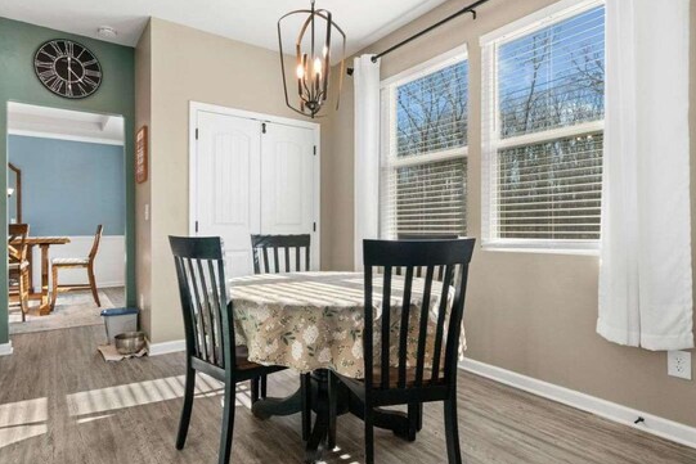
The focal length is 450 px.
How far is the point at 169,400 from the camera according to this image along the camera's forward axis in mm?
2629

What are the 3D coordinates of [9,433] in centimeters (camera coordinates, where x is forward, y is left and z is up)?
(215, 163, -97)

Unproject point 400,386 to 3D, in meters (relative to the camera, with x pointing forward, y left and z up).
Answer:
(1.56, -0.18, -0.54)

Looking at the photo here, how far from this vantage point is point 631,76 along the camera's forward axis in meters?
2.16

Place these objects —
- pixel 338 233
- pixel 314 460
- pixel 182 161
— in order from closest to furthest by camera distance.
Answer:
pixel 314 460 → pixel 182 161 → pixel 338 233

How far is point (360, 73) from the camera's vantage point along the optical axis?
3.95m

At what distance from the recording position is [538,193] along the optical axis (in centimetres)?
275

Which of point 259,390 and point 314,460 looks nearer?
point 314,460

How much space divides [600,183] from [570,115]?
0.45 metres

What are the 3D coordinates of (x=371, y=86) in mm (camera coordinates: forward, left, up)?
(3891, -202, 1268)

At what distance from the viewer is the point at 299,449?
79.6 inches

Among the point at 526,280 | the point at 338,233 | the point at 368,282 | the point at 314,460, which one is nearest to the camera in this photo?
the point at 368,282

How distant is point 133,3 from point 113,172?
4711mm

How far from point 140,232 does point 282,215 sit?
128 centimetres

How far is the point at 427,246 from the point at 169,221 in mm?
2856

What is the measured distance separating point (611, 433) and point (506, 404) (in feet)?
1.76

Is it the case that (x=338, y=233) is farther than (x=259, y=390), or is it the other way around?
(x=338, y=233)

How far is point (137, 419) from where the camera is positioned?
7.68ft

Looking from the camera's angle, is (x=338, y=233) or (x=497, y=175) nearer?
(x=497, y=175)

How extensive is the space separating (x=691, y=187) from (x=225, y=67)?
3.55 m

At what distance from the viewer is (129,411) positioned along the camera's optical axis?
2446mm

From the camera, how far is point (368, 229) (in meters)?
3.85

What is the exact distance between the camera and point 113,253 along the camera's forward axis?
7.37m
